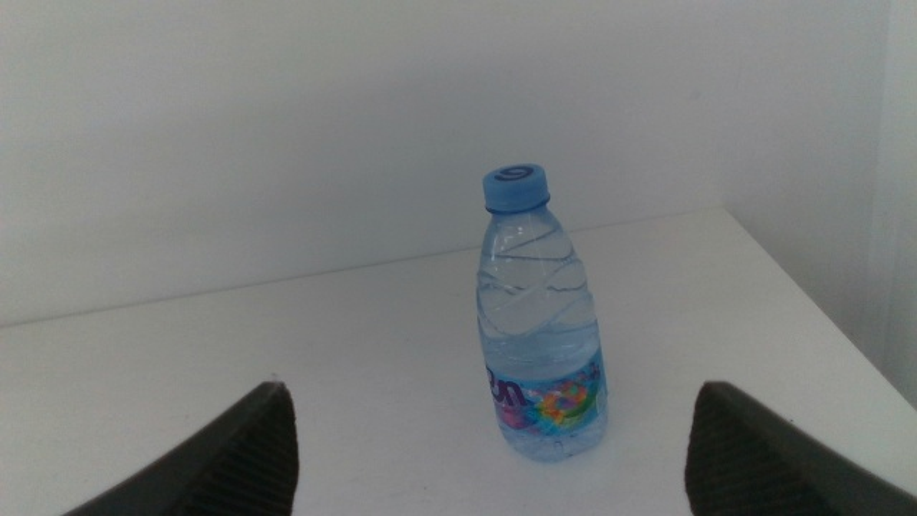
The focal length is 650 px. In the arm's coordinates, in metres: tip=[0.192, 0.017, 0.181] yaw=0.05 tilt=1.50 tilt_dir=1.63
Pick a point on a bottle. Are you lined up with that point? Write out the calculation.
Bottle: at (536, 314)
Spot straight below the gripper: below the image
Gap right in the image ≈ 0.020 m
Gap up in the image ≈ 0.195 m
Image right, in the arm's axes = (cos(yaw), sin(yaw)) = (cos(0.05), sin(0.05)) = (0.999, 0.050)
Image up, in the arm's axes = (-sin(yaw), cos(yaw)) = (-0.050, 0.999)
Move = gap right × image right + gap up × image up = 0.020 × (0.999, 0.050) + 0.195 × (-0.050, 0.999) = (0.010, 0.196) m
New position = tip + move = (0.192, 0.017) + (0.010, 0.196) = (0.202, 0.213) m
Length of the move = √(0.010² + 0.196²) = 0.196 m
Lined up (within 0.02 m)? 0.196 ≥ 0.02, so no
